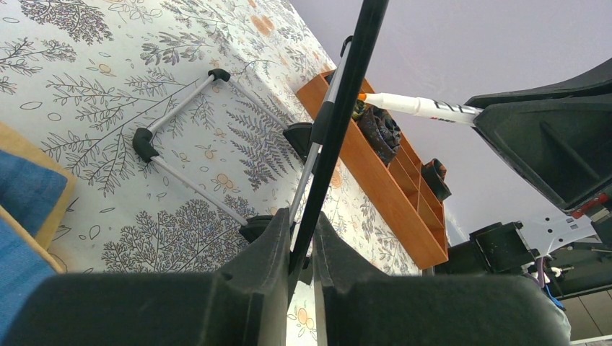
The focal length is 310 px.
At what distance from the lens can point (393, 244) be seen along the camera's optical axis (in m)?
0.482

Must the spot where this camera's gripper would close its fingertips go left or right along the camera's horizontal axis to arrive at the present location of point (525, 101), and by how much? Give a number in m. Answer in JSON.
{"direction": "right", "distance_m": 0.124}

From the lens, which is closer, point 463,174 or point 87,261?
point 87,261

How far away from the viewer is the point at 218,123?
0.311 meters

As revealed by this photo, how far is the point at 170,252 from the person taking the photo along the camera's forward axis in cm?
20.7

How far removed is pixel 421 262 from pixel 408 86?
451mm

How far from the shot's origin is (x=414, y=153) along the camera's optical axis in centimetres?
67.7

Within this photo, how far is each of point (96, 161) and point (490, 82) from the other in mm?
782

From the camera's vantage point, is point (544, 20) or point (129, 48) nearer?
point (129, 48)

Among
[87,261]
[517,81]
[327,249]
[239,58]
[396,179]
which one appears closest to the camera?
[327,249]

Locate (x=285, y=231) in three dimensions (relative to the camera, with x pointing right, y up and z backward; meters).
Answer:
(-0.008, -0.020, -0.112)

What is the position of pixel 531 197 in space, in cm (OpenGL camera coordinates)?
(57.6, -5.4, -79.0)

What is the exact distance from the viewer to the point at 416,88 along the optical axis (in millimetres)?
758

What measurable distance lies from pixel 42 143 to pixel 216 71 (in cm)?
19.6

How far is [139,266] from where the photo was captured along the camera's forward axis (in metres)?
0.188

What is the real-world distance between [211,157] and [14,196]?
14.4 cm

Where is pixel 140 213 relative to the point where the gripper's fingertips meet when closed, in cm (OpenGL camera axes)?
(-10.9, -0.6, -5.5)

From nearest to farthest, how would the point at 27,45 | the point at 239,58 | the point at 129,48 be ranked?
the point at 27,45, the point at 129,48, the point at 239,58

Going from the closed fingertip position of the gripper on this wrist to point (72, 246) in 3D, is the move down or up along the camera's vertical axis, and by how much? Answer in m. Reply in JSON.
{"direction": "down", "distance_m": 0.020}

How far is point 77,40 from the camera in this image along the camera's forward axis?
231mm

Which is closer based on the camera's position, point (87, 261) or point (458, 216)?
point (87, 261)

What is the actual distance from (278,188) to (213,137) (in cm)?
8.7

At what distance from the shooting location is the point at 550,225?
1.602ft

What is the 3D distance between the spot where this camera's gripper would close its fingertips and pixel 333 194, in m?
0.269

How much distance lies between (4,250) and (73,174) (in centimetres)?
7.0

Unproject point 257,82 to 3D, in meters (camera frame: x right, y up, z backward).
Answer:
(-0.067, 0.125, -0.411)

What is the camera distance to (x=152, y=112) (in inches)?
9.99
